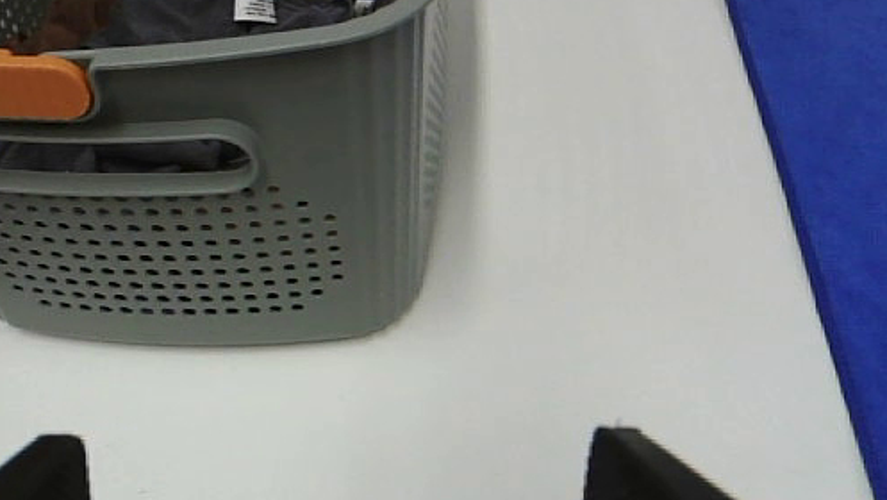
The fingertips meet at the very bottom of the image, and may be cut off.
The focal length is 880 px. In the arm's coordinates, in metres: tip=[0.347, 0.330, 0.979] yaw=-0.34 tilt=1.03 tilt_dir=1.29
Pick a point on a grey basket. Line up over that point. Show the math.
Grey basket: pixel (215, 231)
Spot straight below the gripper: below the picture
Offset right in the picture: about -0.062 m
Offset up in the picture: about 0.188 m
Picture right, in the arm's axes = (cos(yaw), sin(yaw)) = (cos(-0.34), sin(-0.34)) = (0.943, -0.333)
Picture up, in the arm's axes = (-sin(yaw), cos(yaw)) = (0.333, 0.943)
Move = offset right * picture right + offset up * picture up = -0.062 * (0.943, -0.333) + 0.188 * (0.333, 0.943) = (0.004, 0.198) m
Goal = tip + move = (0.347, 0.330) + (0.004, 0.198) = (0.351, 0.528) m
Length of the move = sqrt(0.004^2 + 0.198^2) = 0.198 m
Lined up already (within 0.02 m)? 0.198 >= 0.02, so no
